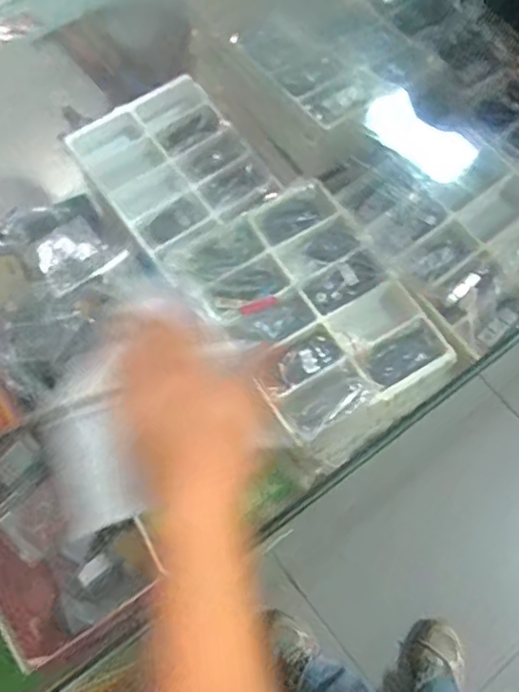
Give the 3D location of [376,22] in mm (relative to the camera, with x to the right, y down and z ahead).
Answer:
(131, -359, 684)

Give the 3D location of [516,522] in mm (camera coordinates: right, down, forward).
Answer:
(596, 409, 1373)

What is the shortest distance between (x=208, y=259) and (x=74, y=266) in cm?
17.4

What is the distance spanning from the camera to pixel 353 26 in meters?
0.686

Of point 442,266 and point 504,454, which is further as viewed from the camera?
point 504,454

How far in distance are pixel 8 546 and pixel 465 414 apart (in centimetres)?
99.9

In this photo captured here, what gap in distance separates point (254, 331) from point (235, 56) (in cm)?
31.3

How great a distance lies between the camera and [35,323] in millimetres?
671

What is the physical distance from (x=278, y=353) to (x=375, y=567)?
1.129m

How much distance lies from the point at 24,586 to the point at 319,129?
535 millimetres

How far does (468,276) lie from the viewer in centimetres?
59.7

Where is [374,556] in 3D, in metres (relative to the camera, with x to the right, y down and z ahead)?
(0.290, 0.530, 1.503)

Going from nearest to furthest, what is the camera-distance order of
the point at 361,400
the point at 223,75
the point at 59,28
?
the point at 361,400
the point at 223,75
the point at 59,28

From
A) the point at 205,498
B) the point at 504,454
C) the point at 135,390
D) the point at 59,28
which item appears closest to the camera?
the point at 205,498

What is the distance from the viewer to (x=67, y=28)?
165.2 cm

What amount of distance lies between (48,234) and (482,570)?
1.262 m

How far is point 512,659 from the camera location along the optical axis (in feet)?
4.402

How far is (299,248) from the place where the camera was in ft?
1.978

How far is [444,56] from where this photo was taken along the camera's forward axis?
66.3 centimetres

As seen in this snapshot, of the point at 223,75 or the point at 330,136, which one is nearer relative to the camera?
the point at 330,136

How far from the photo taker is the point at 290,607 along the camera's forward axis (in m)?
1.140

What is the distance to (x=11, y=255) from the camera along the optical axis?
677 mm

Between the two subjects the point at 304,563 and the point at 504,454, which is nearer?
the point at 504,454
